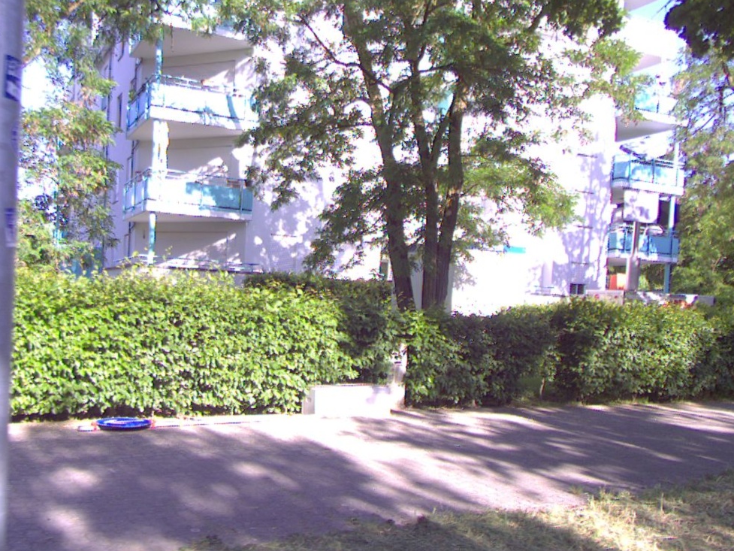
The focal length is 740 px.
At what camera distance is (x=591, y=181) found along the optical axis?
32.5m

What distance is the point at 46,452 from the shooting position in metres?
5.63

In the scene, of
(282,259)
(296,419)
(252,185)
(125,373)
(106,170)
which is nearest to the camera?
(125,373)

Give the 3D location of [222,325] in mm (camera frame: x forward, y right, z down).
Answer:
(8131, -1617, 524)

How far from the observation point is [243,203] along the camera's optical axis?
944 inches

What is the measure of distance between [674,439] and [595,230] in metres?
24.5

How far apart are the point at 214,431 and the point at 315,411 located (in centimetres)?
169

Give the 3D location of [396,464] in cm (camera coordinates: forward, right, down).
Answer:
(644, 25, 158)

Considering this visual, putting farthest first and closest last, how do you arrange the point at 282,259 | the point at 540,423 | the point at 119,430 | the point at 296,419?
the point at 282,259 > the point at 540,423 > the point at 296,419 > the point at 119,430

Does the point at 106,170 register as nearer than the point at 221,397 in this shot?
No

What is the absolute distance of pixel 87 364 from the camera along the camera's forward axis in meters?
7.16

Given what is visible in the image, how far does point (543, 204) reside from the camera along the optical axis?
55.0ft

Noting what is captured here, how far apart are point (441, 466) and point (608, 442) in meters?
2.52

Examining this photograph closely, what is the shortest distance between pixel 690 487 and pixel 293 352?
4278 mm

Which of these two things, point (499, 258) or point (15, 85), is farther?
point (499, 258)

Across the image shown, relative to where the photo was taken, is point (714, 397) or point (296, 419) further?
point (714, 397)

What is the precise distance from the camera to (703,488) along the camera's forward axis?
621 centimetres

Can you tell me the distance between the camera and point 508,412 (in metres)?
10.0

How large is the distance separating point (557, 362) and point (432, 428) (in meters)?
4.62

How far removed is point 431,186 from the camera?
55.0ft

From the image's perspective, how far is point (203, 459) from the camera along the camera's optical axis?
5.94 metres

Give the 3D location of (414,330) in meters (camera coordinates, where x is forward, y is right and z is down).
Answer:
(9.98, 0.60, 0.70)

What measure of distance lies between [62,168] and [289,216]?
44.1ft
